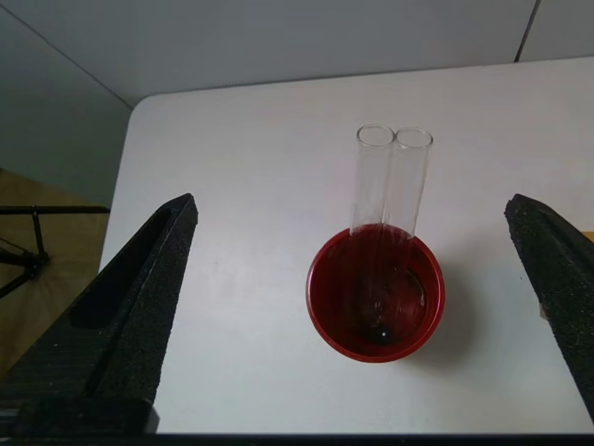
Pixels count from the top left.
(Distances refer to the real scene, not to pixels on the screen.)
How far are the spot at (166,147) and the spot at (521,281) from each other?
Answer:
35.9 centimeters
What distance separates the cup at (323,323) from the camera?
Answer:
24.6 centimeters
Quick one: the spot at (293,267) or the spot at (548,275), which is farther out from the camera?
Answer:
the spot at (293,267)
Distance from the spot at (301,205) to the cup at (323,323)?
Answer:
14.4 centimeters
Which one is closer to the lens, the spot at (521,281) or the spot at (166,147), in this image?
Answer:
the spot at (521,281)
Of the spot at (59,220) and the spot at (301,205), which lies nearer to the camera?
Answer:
the spot at (301,205)
